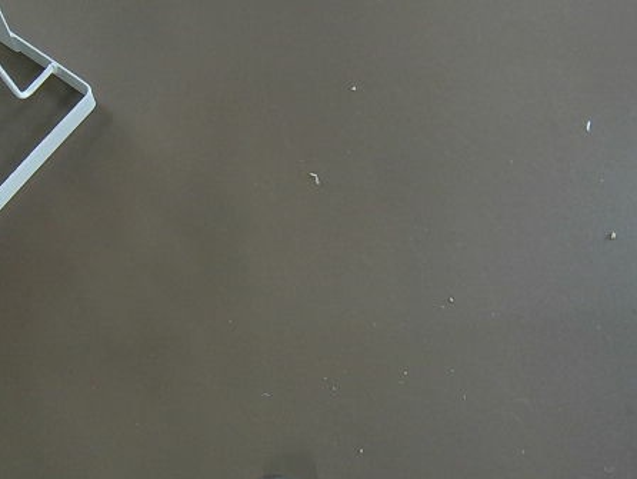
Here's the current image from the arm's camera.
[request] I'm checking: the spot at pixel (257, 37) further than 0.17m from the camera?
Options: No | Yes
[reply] Yes
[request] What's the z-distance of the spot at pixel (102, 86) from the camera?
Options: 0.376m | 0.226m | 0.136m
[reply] 0.376m
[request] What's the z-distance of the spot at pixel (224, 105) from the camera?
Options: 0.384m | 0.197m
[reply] 0.384m
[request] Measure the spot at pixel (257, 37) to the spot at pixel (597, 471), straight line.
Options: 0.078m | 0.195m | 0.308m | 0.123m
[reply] 0.308m
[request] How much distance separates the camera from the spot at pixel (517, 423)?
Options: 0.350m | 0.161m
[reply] 0.350m
